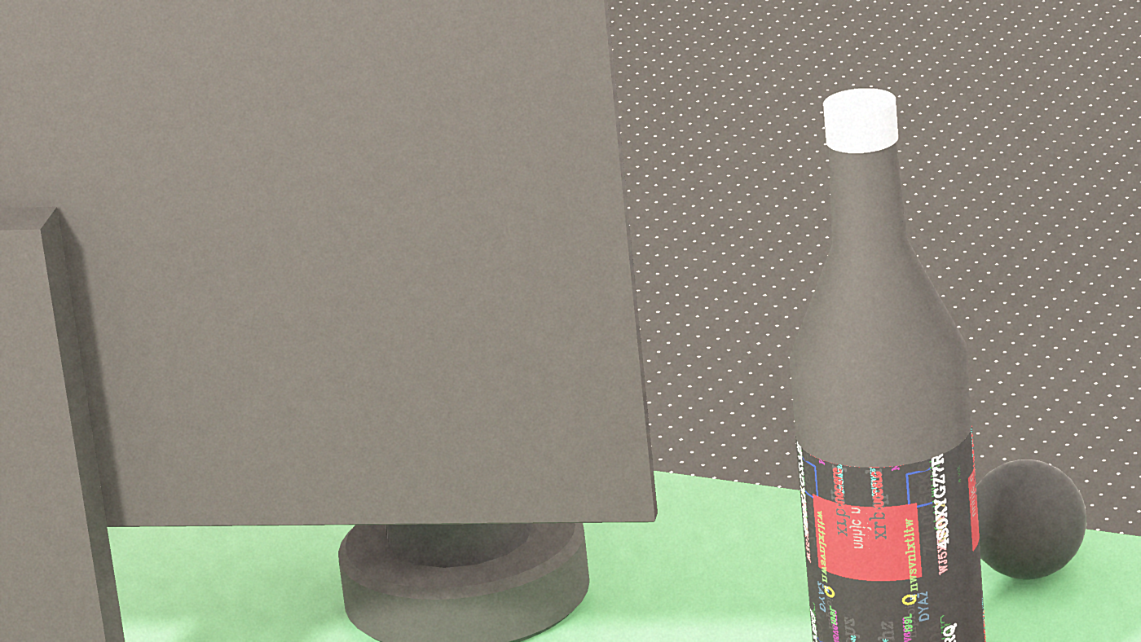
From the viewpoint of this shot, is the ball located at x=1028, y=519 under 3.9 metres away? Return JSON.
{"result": true}
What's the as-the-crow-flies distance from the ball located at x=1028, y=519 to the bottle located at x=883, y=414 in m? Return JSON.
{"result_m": 0.22}
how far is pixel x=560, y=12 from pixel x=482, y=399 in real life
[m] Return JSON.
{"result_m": 0.18}
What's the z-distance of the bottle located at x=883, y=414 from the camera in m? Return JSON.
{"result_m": 1.76}
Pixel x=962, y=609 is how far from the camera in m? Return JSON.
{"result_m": 1.81}
